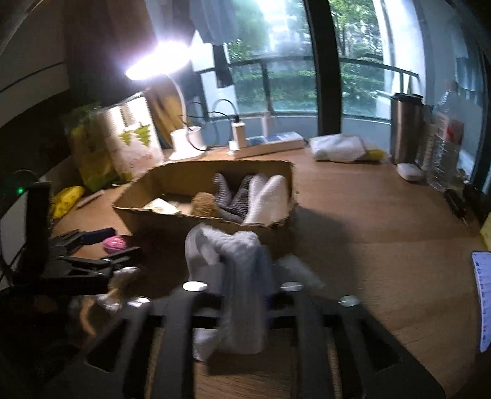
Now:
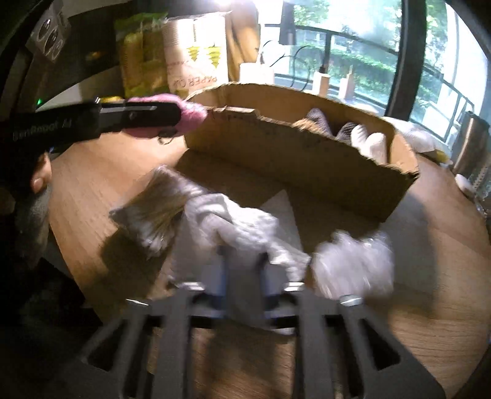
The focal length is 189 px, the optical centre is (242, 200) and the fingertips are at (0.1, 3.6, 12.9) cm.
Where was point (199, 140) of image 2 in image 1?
[135, 228]
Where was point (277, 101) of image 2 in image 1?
[189, 174]
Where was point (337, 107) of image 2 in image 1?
[234, 165]
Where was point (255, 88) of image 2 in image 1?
[171, 168]
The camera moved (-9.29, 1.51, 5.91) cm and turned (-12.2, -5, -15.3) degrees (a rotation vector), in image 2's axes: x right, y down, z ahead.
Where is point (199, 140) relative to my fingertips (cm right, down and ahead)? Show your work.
Same point in image 1: (135, 228)
Lens distortion: too large to triangulate
Estimated depth: about 21.2 cm
Right of the camera: about -5.1 cm
Down from the camera: about -7.1 cm
Offset = (right, down, depth) - fingertips = (-5.1, -7.1, 21.2) - (0.1, 3.6, 12.9) = (-5.2, -10.7, 8.3) cm
Between the fingers? no
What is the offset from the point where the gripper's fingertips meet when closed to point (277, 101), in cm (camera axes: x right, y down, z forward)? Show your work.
Same point in image 1: (189, 174)
Lens distortion: too large to triangulate
Estimated depth: about 24.7 cm
Right of the camera: about 5.2 cm
Down from the camera: about -14.6 cm
Offset = (right, down, depth) - fingertips = (5.2, -14.6, 24.7) - (0.1, 3.6, 12.9) = (5.1, -18.2, 11.8) cm
Between the fingers? no
